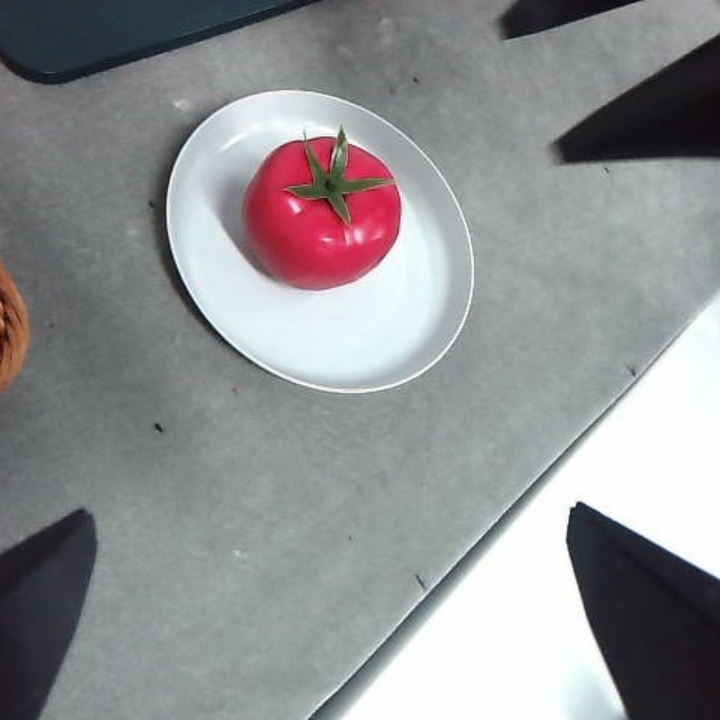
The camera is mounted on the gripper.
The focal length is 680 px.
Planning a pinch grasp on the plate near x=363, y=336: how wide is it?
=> 19 cm
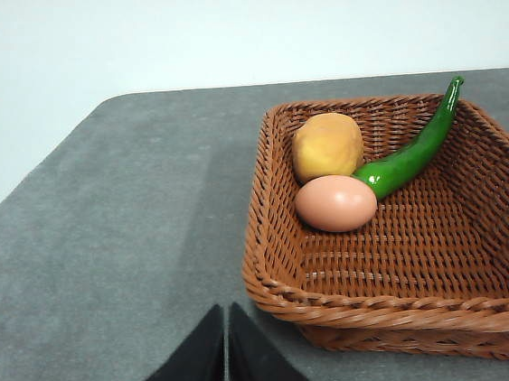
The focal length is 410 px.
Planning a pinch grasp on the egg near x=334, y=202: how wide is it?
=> 6 cm
